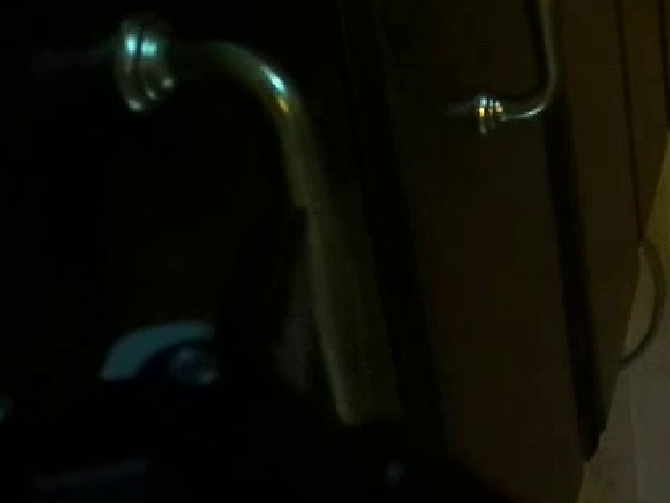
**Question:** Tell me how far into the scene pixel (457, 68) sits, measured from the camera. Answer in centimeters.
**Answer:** I'd estimate 41.0 centimeters.

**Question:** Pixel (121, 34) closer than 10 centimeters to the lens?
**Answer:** no

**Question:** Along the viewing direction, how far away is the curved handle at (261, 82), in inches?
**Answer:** Roughly 8.3 inches.

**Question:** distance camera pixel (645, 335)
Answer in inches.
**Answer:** 58.4 inches.

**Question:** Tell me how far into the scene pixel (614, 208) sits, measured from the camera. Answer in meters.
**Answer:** I'd estimate 0.695 meters.

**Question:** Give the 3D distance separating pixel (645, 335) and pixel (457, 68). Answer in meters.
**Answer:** roughly 1.141 meters

